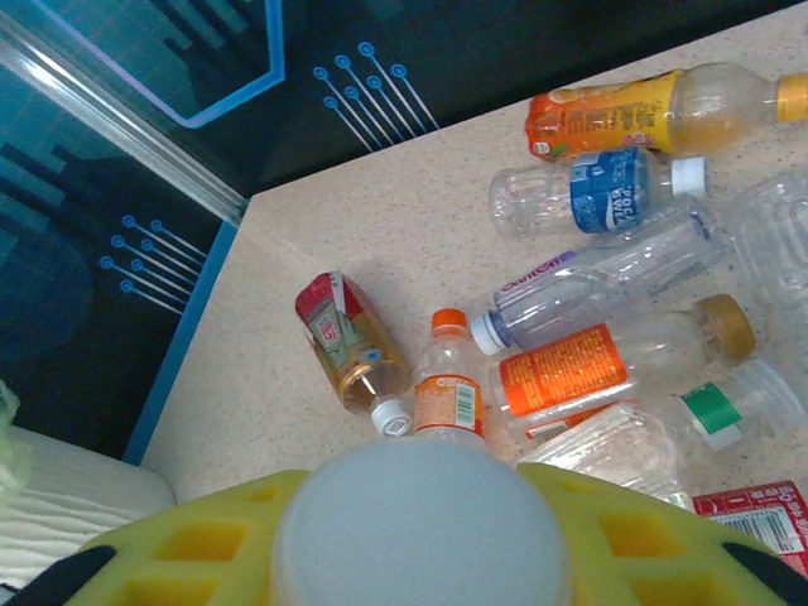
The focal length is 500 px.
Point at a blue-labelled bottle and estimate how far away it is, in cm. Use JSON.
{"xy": [612, 188], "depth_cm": 35.9}
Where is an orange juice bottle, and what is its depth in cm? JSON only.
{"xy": [683, 112], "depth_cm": 36.6}
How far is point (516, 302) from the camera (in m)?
0.369
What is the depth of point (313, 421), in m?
0.504
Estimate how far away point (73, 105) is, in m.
0.690
